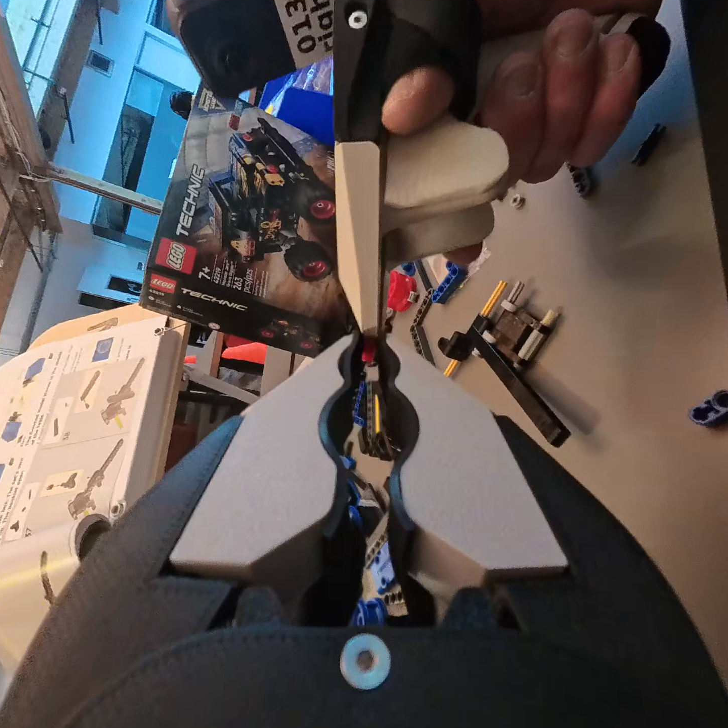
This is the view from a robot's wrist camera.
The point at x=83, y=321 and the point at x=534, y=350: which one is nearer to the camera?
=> The point at x=534, y=350.
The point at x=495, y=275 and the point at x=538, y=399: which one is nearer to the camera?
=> The point at x=538, y=399.
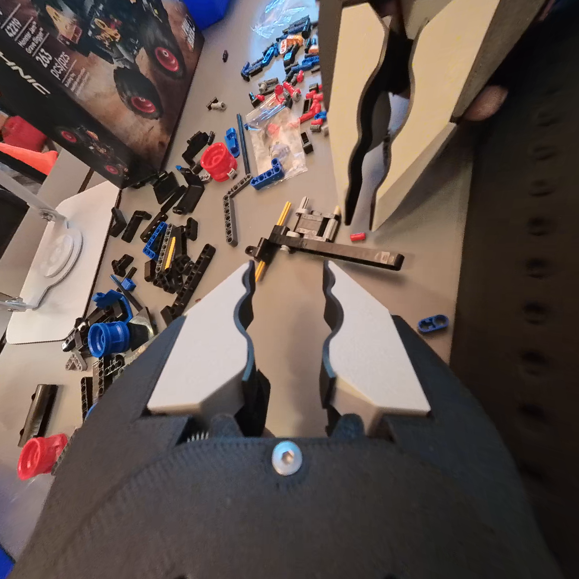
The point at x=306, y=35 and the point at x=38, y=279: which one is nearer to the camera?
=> The point at x=306, y=35.
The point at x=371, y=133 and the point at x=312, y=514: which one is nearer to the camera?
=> The point at x=312, y=514.
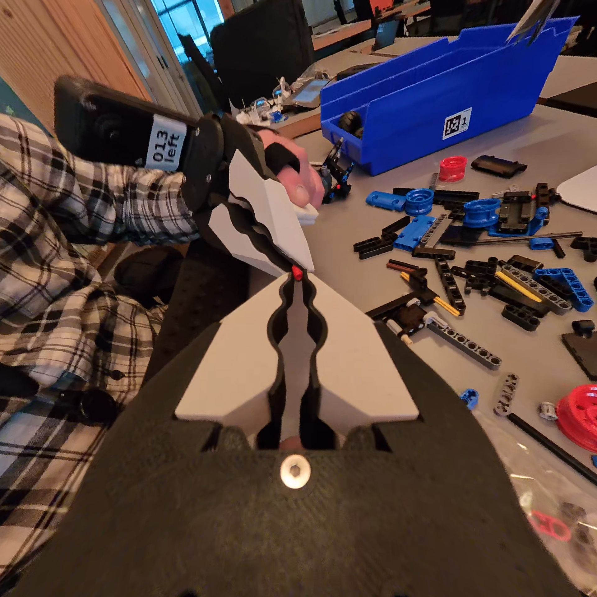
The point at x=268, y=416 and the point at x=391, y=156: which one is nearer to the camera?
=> The point at x=268, y=416.
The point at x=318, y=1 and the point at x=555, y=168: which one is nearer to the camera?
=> The point at x=555, y=168.
